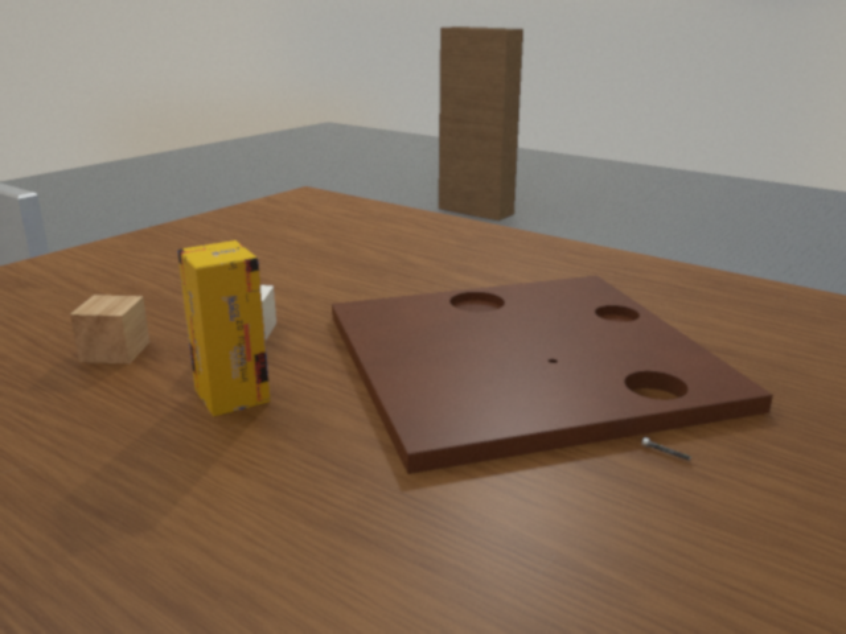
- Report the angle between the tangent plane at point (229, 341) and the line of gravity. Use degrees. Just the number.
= 0
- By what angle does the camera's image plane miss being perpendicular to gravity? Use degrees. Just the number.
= 67
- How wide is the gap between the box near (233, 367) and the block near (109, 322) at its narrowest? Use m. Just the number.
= 0.062
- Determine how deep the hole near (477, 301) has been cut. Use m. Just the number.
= 0.007
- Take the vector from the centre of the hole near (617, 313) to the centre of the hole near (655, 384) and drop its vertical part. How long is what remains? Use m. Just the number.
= 0.104
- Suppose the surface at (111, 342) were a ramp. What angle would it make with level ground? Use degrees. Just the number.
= 90
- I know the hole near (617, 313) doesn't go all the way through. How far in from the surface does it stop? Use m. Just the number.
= 0.008
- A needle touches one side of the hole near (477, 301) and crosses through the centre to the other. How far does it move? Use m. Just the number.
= 0.040
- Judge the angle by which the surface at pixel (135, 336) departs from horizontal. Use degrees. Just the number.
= 90
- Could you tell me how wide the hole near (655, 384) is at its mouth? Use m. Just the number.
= 0.035
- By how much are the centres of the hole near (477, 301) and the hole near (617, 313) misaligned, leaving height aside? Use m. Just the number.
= 0.098
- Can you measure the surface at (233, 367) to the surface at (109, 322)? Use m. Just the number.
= 0.108
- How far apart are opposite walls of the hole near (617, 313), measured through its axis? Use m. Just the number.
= 0.031
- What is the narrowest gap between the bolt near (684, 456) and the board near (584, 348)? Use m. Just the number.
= 0.009
